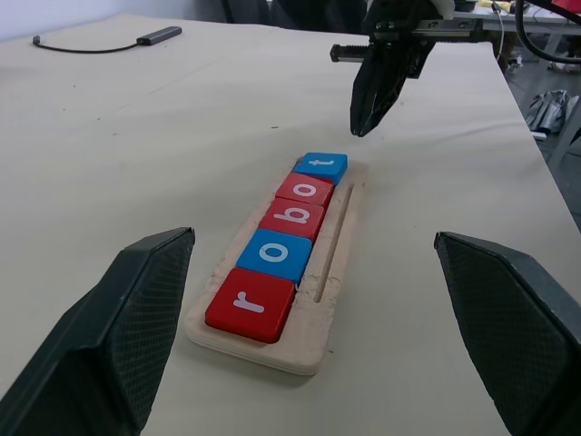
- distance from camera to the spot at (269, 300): 16.4 centimeters
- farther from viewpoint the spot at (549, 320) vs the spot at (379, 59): The spot at (379, 59)
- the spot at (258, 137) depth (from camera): 33.8 centimeters
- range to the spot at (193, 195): 26.1 centimeters
